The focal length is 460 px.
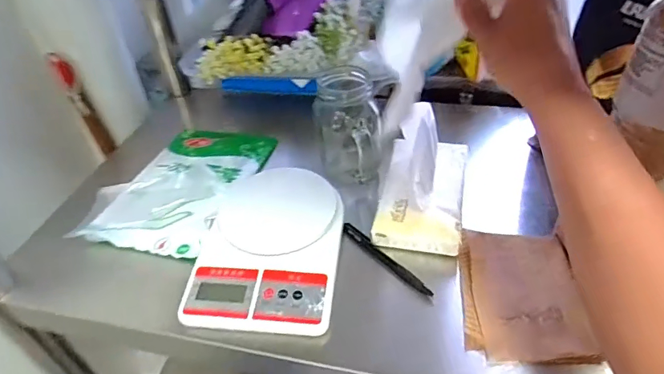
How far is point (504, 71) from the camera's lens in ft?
1.065

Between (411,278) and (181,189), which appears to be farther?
(181,189)

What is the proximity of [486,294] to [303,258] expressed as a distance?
19.1 cm

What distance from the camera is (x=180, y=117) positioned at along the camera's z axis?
85.9cm

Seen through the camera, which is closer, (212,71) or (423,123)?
(423,123)

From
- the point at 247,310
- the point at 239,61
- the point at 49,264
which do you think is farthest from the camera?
the point at 239,61

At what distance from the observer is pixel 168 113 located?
0.859 metres

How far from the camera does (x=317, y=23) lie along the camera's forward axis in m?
0.721

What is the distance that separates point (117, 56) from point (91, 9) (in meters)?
0.082

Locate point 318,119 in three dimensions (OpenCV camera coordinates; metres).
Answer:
(-0.016, -0.083, 0.563)

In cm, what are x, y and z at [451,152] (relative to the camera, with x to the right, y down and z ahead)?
(15.6, -4.5, 59.5)

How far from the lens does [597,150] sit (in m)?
0.297

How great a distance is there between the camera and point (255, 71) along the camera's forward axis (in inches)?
27.78

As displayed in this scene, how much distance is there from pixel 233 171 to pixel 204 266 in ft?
0.557

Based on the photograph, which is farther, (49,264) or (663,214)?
(49,264)

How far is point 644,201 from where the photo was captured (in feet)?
0.951

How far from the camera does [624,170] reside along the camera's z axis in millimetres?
295

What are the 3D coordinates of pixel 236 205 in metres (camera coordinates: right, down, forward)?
(-0.119, 0.023, 0.566)

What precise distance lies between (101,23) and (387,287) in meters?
0.596

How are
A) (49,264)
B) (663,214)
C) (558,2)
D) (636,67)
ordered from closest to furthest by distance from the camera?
(663,214), (558,2), (636,67), (49,264)

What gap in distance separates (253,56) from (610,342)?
0.590m

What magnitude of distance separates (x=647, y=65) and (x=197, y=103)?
28.01 inches

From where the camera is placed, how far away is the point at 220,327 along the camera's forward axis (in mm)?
448
